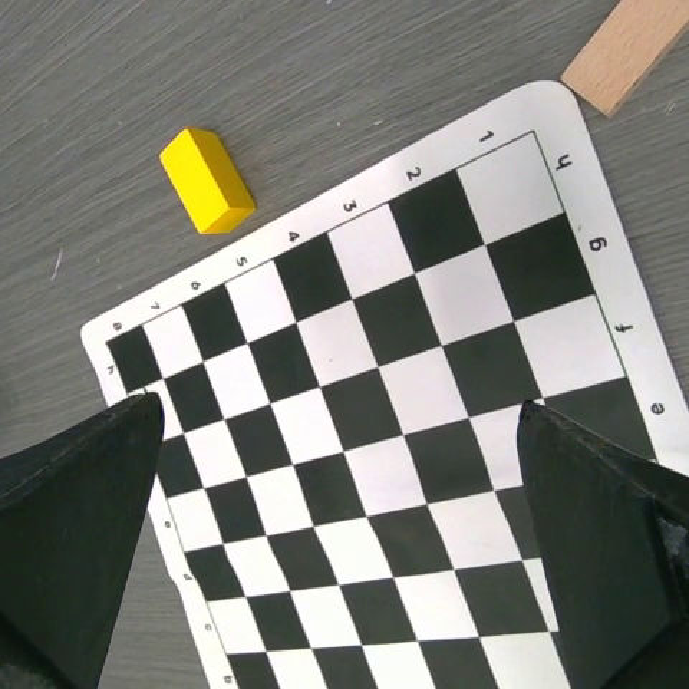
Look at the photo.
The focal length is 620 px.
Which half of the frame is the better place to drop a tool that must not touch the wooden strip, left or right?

Left

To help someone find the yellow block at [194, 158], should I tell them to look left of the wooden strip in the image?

Yes

